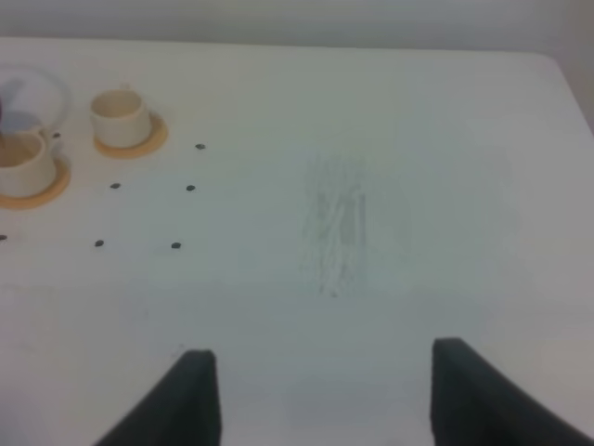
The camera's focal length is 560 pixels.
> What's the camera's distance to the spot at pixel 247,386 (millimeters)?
380
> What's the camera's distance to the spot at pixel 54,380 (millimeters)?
384
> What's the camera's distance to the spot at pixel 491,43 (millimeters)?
722
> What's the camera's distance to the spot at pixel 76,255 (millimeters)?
462
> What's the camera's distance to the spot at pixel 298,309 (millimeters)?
423
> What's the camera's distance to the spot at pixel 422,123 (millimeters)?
581
